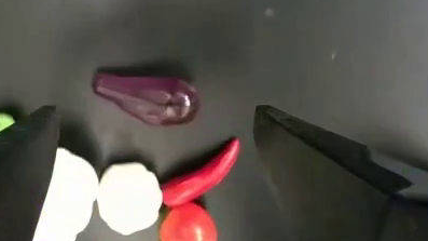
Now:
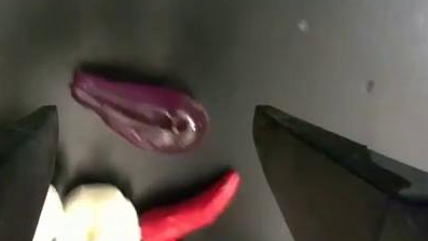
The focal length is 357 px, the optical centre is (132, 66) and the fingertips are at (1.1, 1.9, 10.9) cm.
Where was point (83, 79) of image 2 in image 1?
[100, 79]
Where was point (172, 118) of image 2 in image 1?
[172, 98]
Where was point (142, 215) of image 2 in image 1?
[163, 182]
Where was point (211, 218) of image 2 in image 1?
[218, 180]
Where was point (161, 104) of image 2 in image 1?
[162, 89]
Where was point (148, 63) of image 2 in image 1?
[155, 60]
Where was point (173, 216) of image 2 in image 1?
[187, 181]
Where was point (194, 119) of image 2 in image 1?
[189, 96]
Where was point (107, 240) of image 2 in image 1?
[135, 206]
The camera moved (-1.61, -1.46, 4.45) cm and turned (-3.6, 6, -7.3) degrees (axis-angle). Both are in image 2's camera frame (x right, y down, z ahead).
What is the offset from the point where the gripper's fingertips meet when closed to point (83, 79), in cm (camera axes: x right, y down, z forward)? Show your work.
In image 1: (100, 79)
Lens distortion: small
With the camera's turn undone = (100, 79) rotated by (3.6, -6, 7.3) degrees = (62, 50)
Shift in y = 50 - 79 = -29 px
Pixels from centre = 50 - 66 = -16 px
Depth = (focal length × move down - pixels from centre × move ahead) / shift = (357 × (-1.46) - (-16) × 4.45) / (-29) = (-521.22 - (-71.2)) / (-29) = -450.02 / (-29) = 15.5 cm
Right of the camera = (x - centre x) × depth / focal length = (83 - 132) × 15.5 / 357 = -2.1 cm
Down from the camera = (y - centre y) × depth / focal length = (79 - 66) × 15.5 / 357 = 0.6 cm
From the fingertips = (right, down, depth) - fingertips = (-2.1, 0.6, 15.5) - (1.1, 1.9, 10.9) = (-3.2, -1.3, 4.6) cm
Would closing now pinch that exact spot? no
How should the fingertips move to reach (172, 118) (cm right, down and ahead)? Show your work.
In image 1: (172, 98)
Lens distortion: small
With the camera's turn undone = (172, 98) rotated by (3.6, -6, 7.3) degrees = (132, 78)
Shift in x = 132 - 172 = -40 px
Pixels from centre = 132 - 132 = 0 px
Depth = (focal length × move right - pixels from centre × move ahead) / shift = (357 × (-1.61) - 0 × 4.45) / (-40) = (-574.77 - 0) / (-40) = -574.77 / (-40) = 14.4 cm
Right of the camera = (x - centre x) × depth / focal length = (172 - 132) × 14.4 / 357 = 1.6 cm
Down from the camera = (y - centre y) × depth / focal length = (118 - 66) × 14.4 / 357 = 2.1 cm
From the fingertips = (right, down, depth) - fingertips = (1.6, 2.1, 14.4) - (1.1, 1.9, 10.9) = (0.5, 0.2, 3.5) cm
Would closing now pinch that exact spot? no
